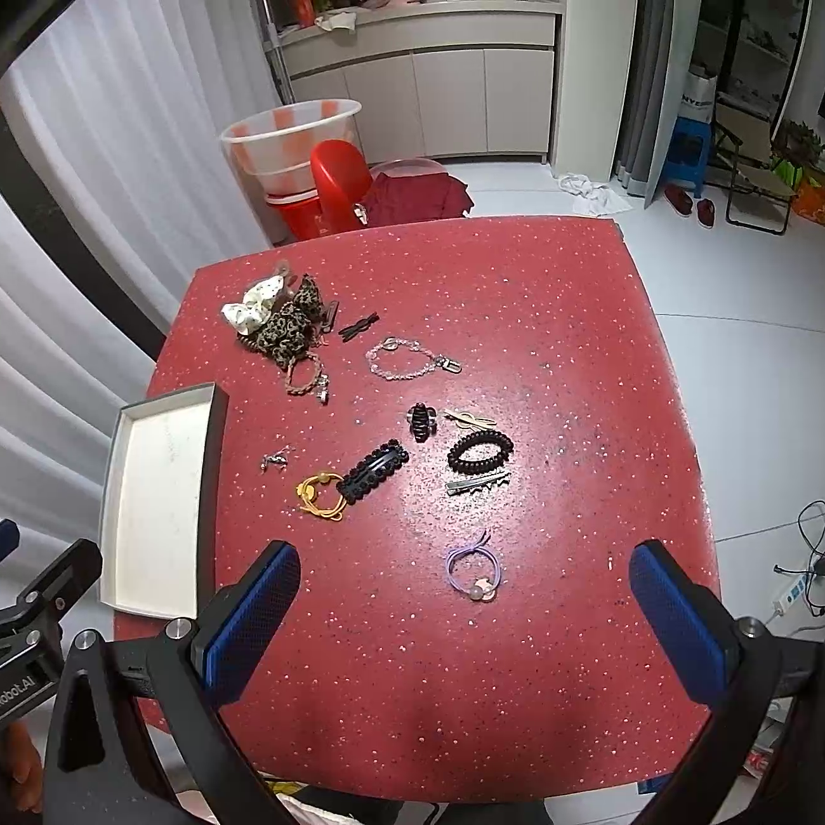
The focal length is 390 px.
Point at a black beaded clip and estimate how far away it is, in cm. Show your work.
Location: (390, 456)
Edge pixels: (342, 494), (402, 447)
Apparent size = sqrt((402 - 342)^2 + (494 - 447)^2) = 76 px
Actual size: about 8.0 cm
Distance from the camera = focal length * actual size / apparent size = 390 * 8.0 / 76 = 41.1 cm
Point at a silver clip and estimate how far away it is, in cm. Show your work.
Location: (454, 488)
Edge pixels: (446, 490), (510, 473)
Apparent size = sqrt((510 - 446)^2 + (490 - 473)^2) = 66 px
Actual size: about 6.6 cm
Distance from the camera = focal length * actual size / apparent size = 390 * 6.6 / 66 = 39.0 cm
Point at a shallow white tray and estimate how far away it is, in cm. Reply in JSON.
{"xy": [157, 514], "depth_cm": 39.0}
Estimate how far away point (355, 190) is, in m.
0.892
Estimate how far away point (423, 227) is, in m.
0.561
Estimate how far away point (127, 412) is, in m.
0.433
